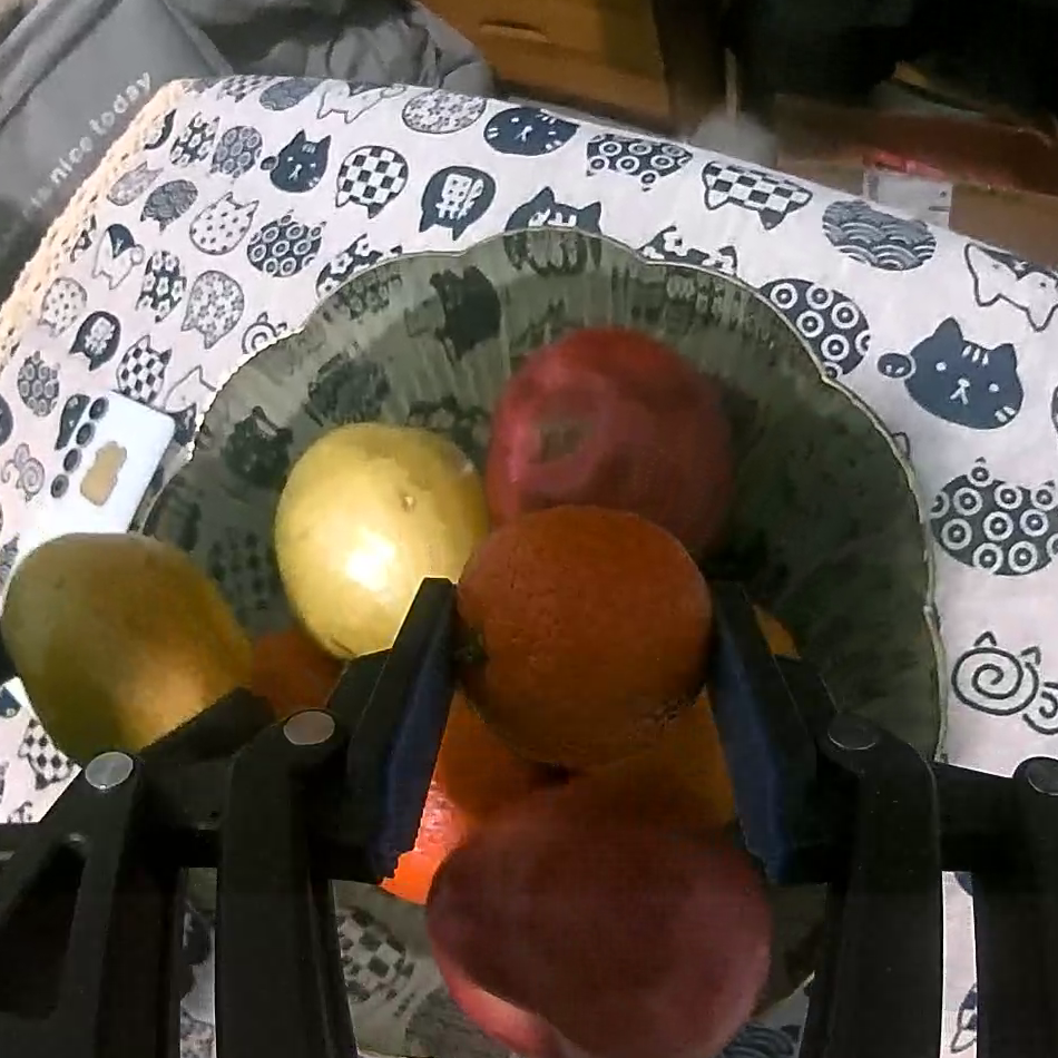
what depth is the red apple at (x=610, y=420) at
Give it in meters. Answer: About 0.161 m
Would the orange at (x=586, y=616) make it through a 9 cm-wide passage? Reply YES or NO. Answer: YES
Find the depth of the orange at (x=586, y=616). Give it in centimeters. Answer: About 10.0 cm
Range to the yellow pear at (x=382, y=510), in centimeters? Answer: About 17.2 cm
